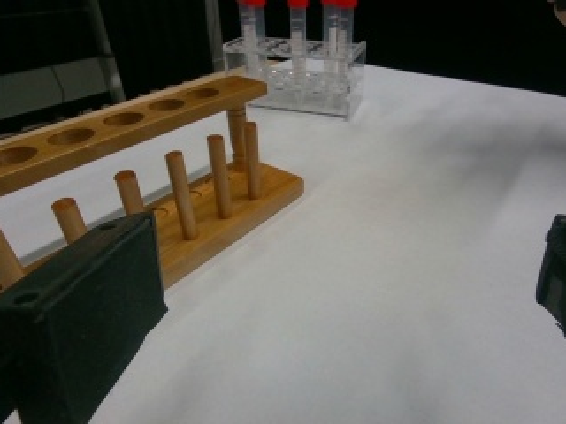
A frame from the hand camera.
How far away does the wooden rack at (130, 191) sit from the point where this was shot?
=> Depth: 20.1cm.
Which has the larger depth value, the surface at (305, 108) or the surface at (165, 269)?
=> The surface at (305, 108).
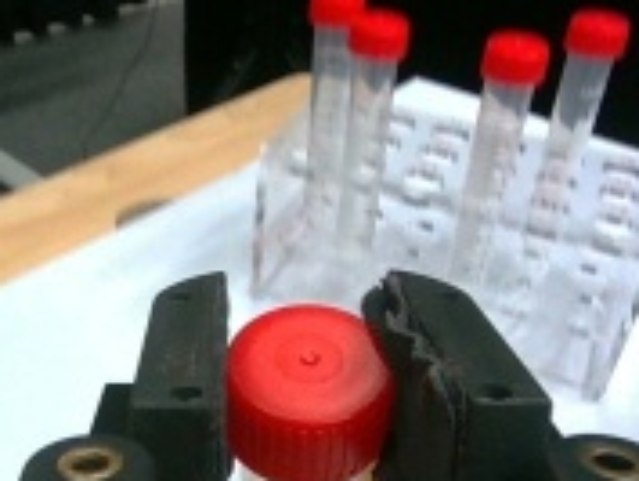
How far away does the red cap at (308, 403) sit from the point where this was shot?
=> Depth: 7.9cm.
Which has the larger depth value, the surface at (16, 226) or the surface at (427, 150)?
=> The surface at (16, 226).
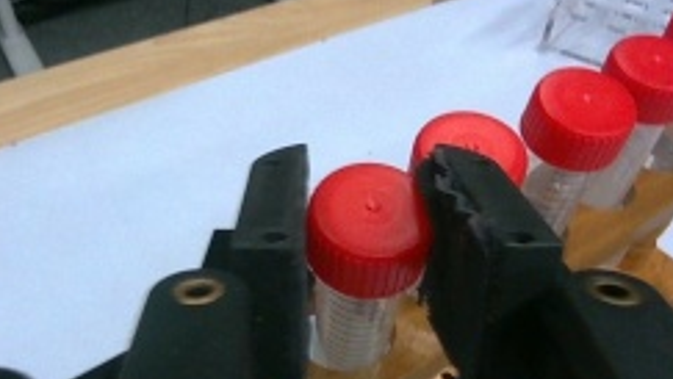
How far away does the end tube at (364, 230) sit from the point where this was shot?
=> Depth: 8.4cm.
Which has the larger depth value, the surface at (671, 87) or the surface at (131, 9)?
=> The surface at (131, 9).
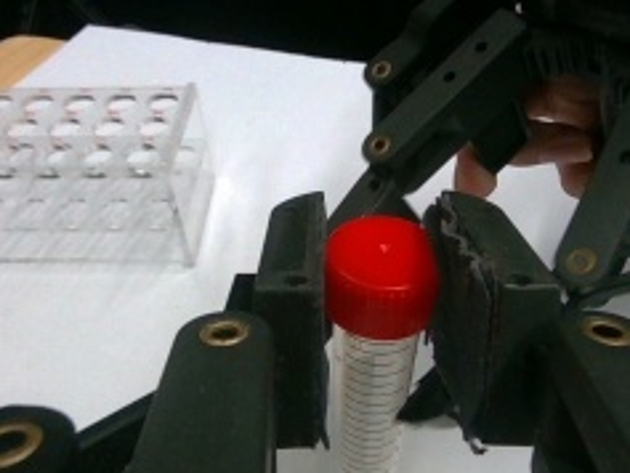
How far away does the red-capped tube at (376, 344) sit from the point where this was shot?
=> Depth: 9.0cm.
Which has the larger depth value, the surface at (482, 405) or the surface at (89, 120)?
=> The surface at (89, 120).
